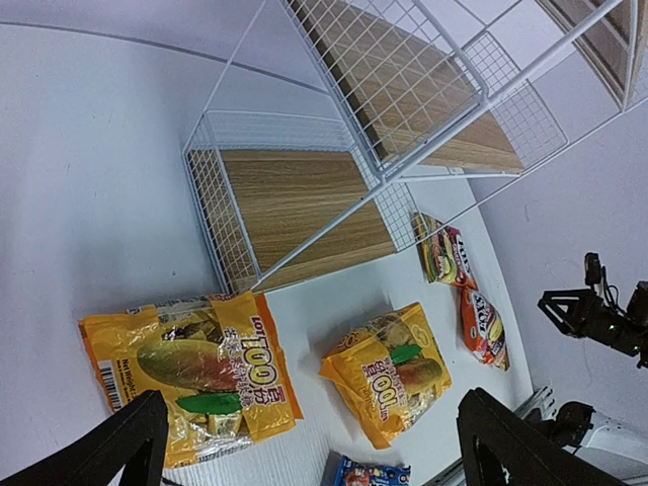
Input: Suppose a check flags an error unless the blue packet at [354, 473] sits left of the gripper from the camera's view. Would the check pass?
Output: no
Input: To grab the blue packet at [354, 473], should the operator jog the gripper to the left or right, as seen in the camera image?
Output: right
